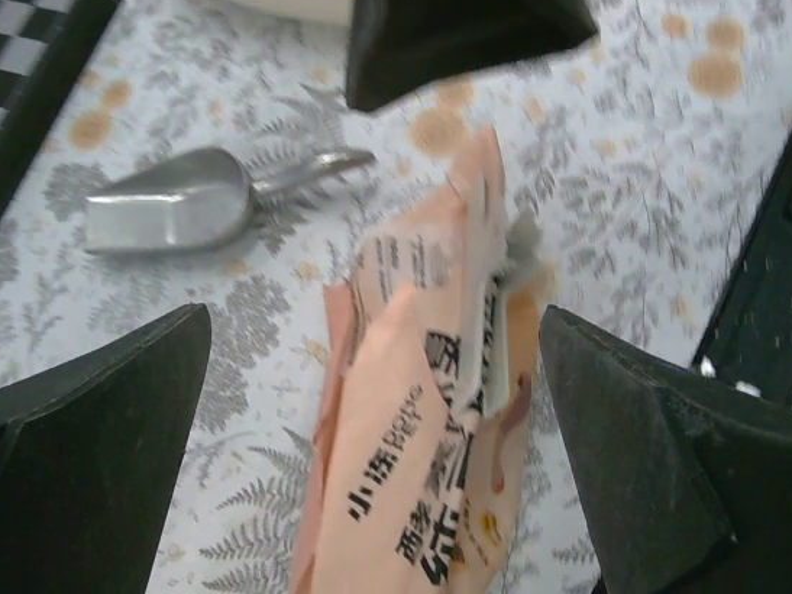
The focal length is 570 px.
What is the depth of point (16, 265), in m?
0.47
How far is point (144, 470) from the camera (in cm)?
10.9
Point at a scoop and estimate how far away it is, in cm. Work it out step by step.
Location: (197, 199)
Edge pixels: (223, 150), (233, 239)
Apparent span = sqrt((233 - 223)^2 + (239 - 150)^2) = 90 px
Physical span: about 7.0 cm
Distance = focal length * physical span / apparent span = 570 * 7.0 / 90 = 44.3 cm
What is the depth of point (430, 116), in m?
0.47
